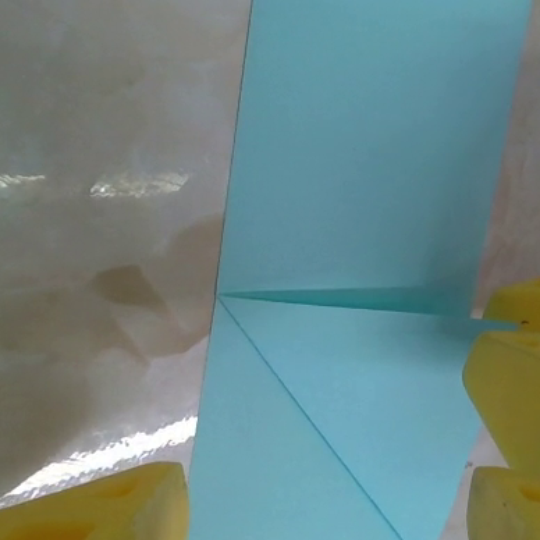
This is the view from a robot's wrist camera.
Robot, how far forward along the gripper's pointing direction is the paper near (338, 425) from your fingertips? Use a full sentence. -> The gripper's remaining advance to be level with the paper near (338, 425) is 4.9 centimeters.
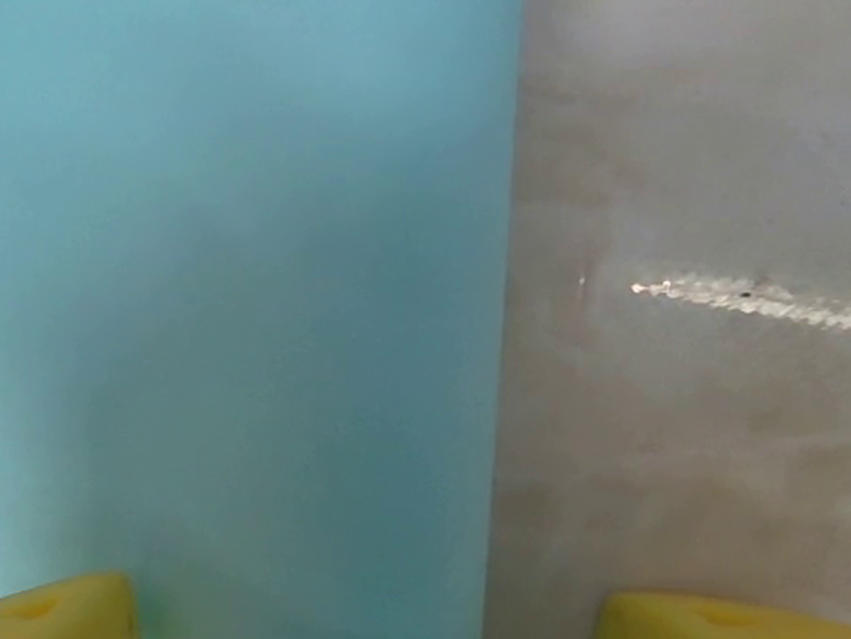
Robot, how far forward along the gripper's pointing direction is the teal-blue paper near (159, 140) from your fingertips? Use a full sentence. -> The gripper's remaining advance to be level with the teal-blue paper near (159, 140) is 0.9 centimeters.
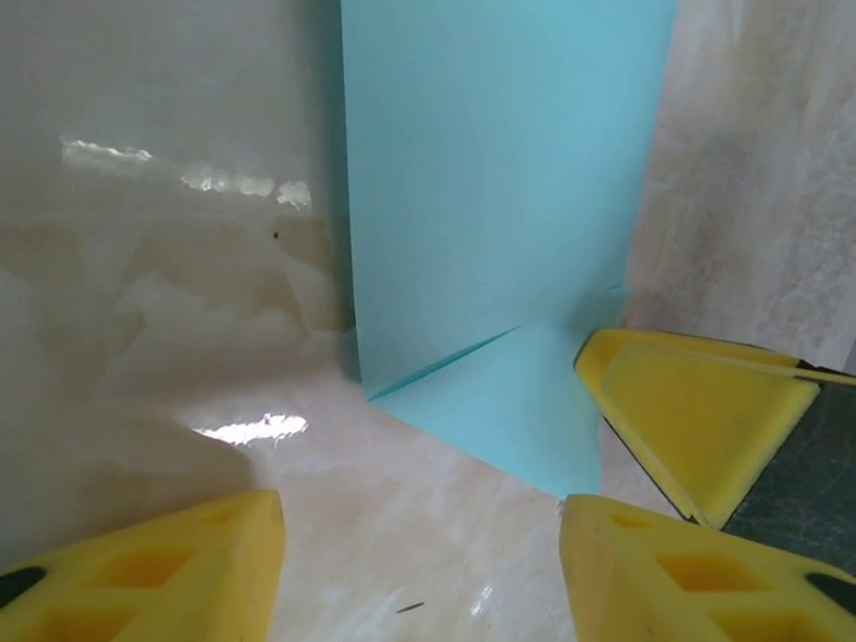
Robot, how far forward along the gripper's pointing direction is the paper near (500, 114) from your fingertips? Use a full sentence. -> The gripper's remaining advance to be level with the paper near (500, 114) is 4.5 centimeters.
